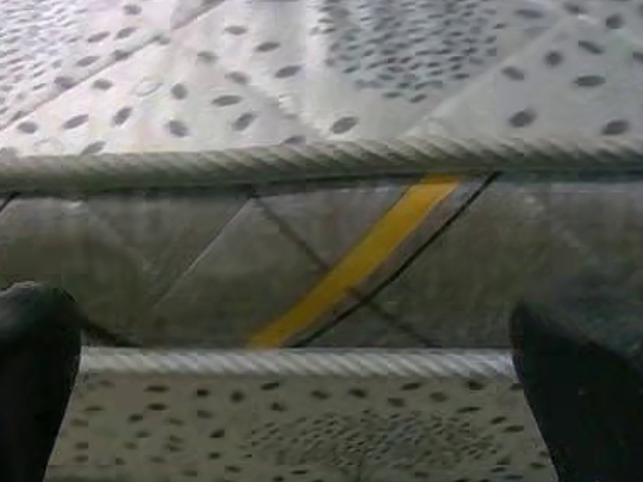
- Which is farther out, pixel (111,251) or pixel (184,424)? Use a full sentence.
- Checking pixel (111,251) against pixel (184,424), the farther from the camera turns out to be pixel (184,424).
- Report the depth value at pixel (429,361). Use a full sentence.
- Pixel (429,361) is at a depth of 0.235 m.
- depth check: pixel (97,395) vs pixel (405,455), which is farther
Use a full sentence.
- From the camera's viewpoint, the farther of pixel (97,395) and pixel (405,455) is pixel (405,455).
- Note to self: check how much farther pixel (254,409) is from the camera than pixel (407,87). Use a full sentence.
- From the camera, pixel (254,409) is more distant than pixel (407,87) by 0.037 m.
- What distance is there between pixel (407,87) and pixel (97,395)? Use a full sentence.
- The distance of pixel (407,87) from pixel (97,395) is about 0.160 m.
